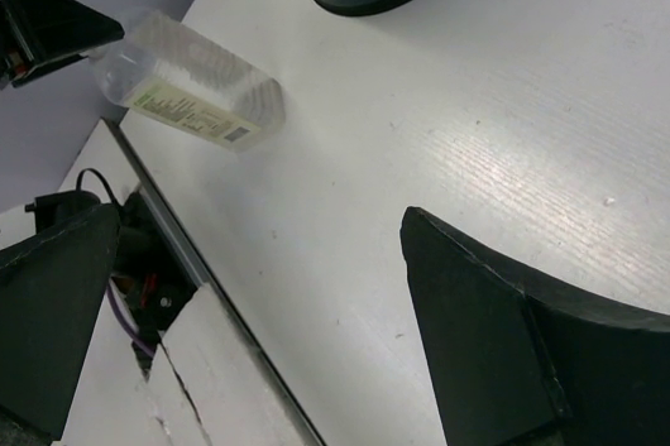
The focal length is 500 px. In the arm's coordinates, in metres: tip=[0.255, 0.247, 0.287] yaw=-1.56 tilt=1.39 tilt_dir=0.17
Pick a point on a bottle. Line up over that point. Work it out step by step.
Bottle: pixel (192, 90)
Spot straight below the gripper: (529, 314)
Offset right in the picture ≈ -0.216 m
Offset up in the picture ≈ 0.205 m
Picture right, in the arm's axes = (cos(yaw), sin(yaw)) = (cos(-1.56), sin(-1.56)) = (0.011, -1.000)
Picture up, in the arm's axes = (-sin(yaw), cos(yaw)) = (1.000, 0.011)
Move = offset right × picture right + offset up × picture up = -0.216 × (0.011, -1.000) + 0.205 × (1.000, 0.011) = (0.203, 0.218) m
Target = tip + move = (0.255, 0.247) + (0.203, 0.218) = (0.458, 0.465) m
Distance to move = √(0.203² + 0.218²) = 0.298 m
Already lined up (within 0.02 m)? 0.298 ≥ 0.02, so no
